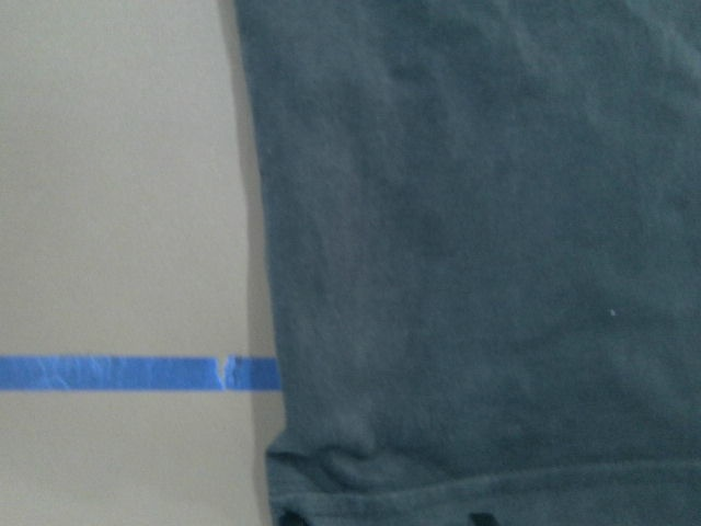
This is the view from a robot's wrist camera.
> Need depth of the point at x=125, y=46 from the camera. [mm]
161
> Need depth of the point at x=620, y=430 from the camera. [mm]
184
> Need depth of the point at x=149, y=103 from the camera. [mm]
162
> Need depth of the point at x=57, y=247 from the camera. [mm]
155
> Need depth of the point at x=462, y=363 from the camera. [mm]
177
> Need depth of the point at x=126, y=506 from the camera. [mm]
154
